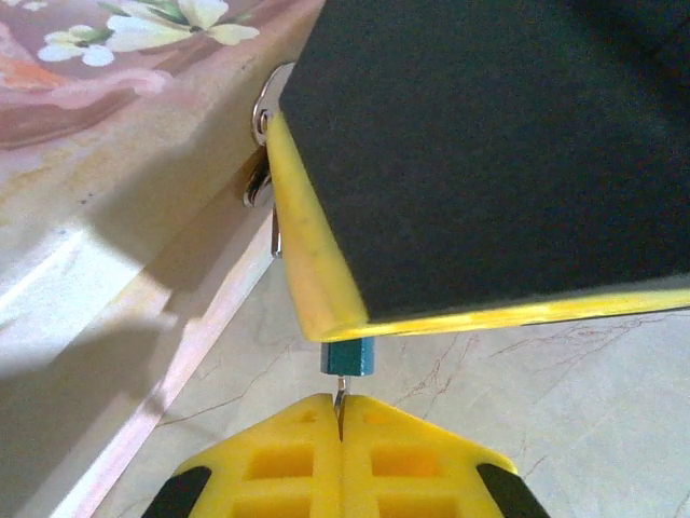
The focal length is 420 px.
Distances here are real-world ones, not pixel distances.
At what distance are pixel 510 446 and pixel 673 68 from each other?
0.124 meters

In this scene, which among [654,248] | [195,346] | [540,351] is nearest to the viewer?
[654,248]

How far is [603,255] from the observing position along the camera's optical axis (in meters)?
0.033

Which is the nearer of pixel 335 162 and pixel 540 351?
pixel 335 162

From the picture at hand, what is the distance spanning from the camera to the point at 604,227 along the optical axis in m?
0.033

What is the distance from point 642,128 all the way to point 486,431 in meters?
0.121

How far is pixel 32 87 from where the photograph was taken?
64mm

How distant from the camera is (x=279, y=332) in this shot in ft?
0.457

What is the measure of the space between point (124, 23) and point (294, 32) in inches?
1.26

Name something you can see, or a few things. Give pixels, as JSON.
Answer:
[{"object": "thin silvery key", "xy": [340, 390]}]

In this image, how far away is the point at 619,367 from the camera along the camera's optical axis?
0.496 feet

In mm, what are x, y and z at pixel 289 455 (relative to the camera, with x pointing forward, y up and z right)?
(72, -34, -8)

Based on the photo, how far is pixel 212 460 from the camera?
0.066 meters

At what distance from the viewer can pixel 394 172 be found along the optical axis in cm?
4.7

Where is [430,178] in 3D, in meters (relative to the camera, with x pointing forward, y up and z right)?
(0.044, 0.008, 0.009)

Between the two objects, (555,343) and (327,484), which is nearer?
(327,484)

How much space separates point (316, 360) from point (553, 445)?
80 mm

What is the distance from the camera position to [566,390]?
0.144m
